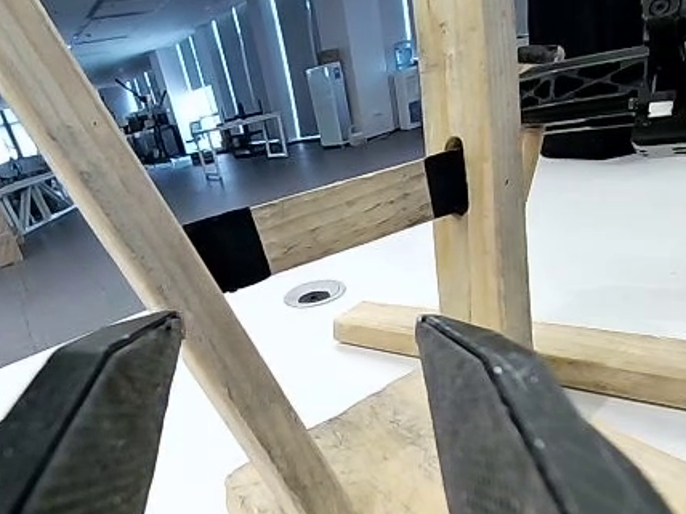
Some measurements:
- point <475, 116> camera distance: 0.196 m
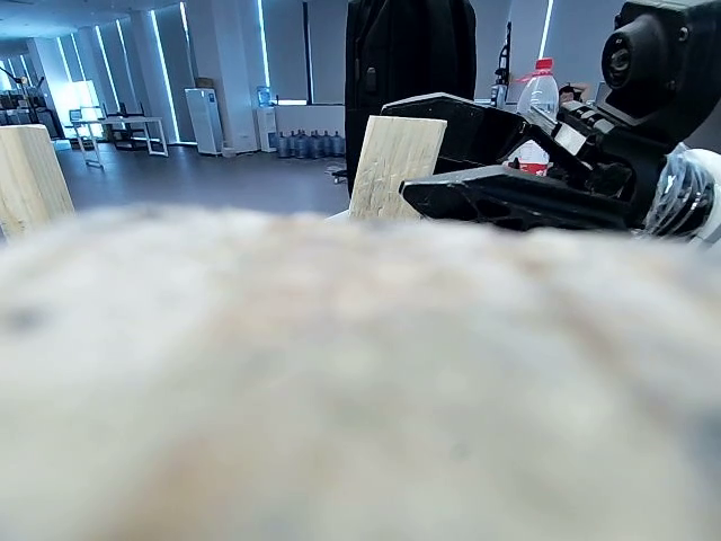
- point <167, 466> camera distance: 0.094 m
